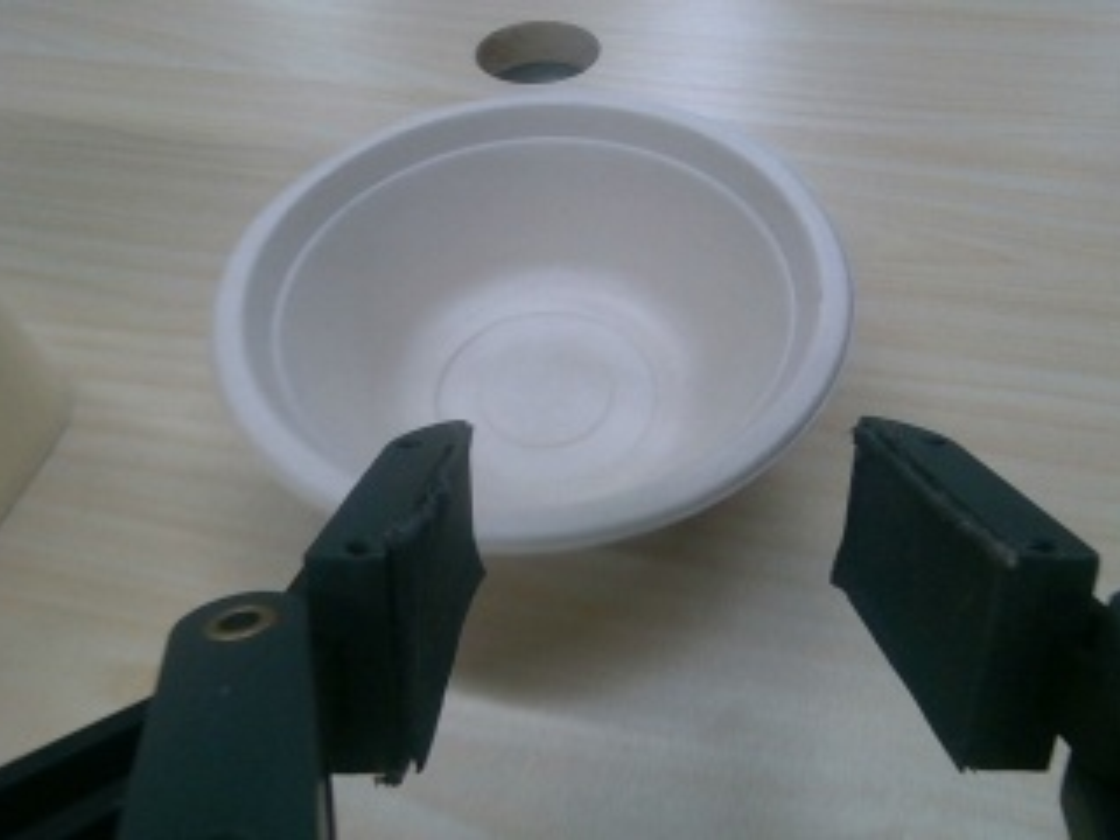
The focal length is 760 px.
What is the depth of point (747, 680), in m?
0.156
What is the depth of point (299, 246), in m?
0.192
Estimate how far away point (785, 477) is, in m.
0.184
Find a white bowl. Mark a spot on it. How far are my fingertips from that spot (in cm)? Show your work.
Where the fingertips would meet: pixel (650, 464), depth ≈ 11.2 cm
White bowl: pixel (540, 316), depth ≈ 21.6 cm
Forward = object depth - fingertip depth = 21.6 - 11.2 = 10.4 cm
Right of the fingertips ≈ -2.3 cm
Down from the fingertips ≈ -3.6 cm
Straight-line distance = sqrt(forward^2 + right^2 + down^2) = sqrt(10.4^2 + (-2.3)^2 + (-3.6)^2) = 11.2 cm
